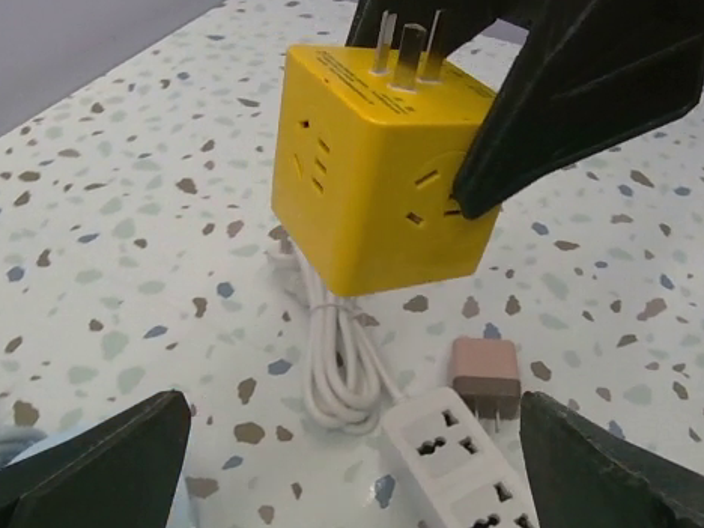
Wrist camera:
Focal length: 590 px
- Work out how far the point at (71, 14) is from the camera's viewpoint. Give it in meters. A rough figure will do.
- The depth is 0.63 meters.
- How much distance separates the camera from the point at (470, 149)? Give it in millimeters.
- The camera is 167 millimeters from the point at (470, 149).
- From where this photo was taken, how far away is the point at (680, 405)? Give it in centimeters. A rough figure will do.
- Roughly 36 centimeters from the viewpoint.
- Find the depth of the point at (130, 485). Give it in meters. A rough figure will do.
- That's 0.11 meters.
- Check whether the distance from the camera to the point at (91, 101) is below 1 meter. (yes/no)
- yes
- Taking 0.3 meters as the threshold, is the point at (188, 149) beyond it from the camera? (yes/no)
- yes
